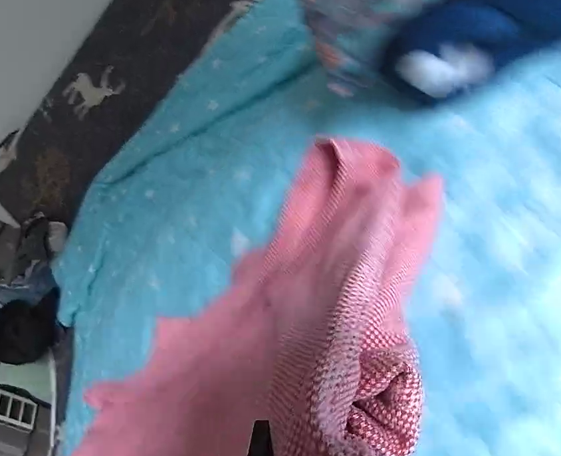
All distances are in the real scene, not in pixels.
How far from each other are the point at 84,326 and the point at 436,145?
100.3 cm

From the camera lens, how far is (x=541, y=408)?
0.114m

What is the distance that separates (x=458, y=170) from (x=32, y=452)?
433.6 centimetres

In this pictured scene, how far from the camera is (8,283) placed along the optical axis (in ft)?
4.046

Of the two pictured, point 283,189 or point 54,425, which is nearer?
point 283,189

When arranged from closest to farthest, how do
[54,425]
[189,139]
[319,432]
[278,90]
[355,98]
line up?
1. [319,432]
2. [355,98]
3. [278,90]
4. [189,139]
5. [54,425]

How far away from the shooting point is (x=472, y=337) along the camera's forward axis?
0.151 m

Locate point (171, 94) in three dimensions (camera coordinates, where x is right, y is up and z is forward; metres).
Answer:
(-0.242, 0.312, 0.879)

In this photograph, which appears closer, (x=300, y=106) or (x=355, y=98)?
(x=355, y=98)

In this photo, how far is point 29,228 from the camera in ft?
3.987

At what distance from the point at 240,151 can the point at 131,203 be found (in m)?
0.571

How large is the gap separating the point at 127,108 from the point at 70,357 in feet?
2.589

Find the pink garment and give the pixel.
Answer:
[328,339]

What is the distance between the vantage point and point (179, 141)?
83.6 cm

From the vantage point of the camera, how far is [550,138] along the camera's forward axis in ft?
0.575

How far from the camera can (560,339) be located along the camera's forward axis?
4.85 inches

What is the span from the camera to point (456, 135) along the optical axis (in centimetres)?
22.7

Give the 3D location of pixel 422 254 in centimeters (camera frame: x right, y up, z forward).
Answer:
(6.8, -1.1, 18.9)
